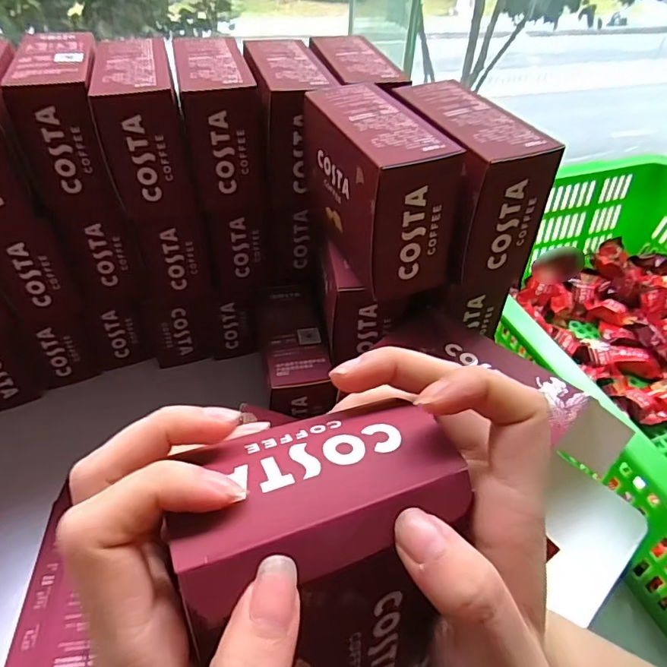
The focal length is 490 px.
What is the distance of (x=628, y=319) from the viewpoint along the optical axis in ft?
1.831

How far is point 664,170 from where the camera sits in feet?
2.028

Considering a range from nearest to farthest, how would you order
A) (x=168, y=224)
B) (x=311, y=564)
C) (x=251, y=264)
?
(x=311, y=564) < (x=168, y=224) < (x=251, y=264)

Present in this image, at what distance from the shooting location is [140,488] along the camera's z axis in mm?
128

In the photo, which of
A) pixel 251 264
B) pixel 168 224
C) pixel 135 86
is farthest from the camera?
pixel 251 264

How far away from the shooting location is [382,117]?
29.7 centimetres

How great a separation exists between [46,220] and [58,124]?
2.93 inches

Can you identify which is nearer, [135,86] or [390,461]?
[390,461]

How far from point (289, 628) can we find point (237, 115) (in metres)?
0.323

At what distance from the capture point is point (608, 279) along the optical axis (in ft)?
2.013

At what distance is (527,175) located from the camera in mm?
279

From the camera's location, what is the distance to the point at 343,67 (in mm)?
371

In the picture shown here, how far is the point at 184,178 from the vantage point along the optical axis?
36.3 centimetres

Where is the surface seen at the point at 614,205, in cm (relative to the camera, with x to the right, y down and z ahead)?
(36.3, -16.5, 63.7)

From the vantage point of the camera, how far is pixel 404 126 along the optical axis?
285 millimetres

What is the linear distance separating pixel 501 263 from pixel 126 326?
1.133 feet

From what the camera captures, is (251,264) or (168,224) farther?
(251,264)

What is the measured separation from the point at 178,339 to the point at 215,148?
0.664ft

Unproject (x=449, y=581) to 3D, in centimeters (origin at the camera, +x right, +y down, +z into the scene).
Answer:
(3.1, 6.6, 13.1)

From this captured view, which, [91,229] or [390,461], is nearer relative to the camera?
[390,461]

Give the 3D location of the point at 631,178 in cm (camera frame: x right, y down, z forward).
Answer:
(37.1, -19.3, 61.5)

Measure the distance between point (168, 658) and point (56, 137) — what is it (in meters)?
0.342

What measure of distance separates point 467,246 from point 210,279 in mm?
236
